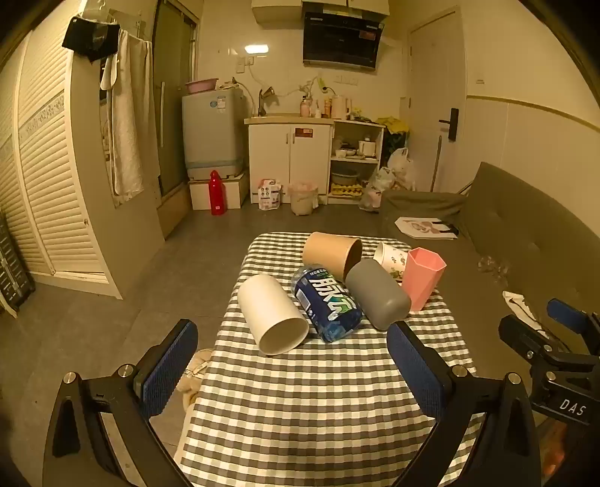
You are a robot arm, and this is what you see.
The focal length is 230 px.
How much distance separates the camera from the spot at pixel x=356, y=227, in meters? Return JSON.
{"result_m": 1.74}
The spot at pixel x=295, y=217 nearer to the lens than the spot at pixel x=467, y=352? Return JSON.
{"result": false}
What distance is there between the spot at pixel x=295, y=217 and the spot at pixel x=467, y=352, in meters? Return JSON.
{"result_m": 1.67}
